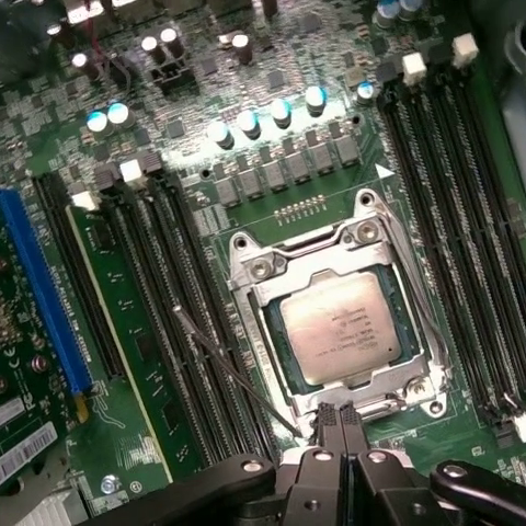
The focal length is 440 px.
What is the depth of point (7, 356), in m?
0.152
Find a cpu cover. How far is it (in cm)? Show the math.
Location: (307, 250)
Endpoints: (312, 231), (368, 421)
Apparent size = √((368 - 312)² + (421 - 231)²) = 198 px
Real size ≈ 8.3 cm
Distance = focal length · real size / apparent size = 440 · 8.3 / 198 = 18.4 cm
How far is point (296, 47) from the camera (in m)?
0.176
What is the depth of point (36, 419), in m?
0.156
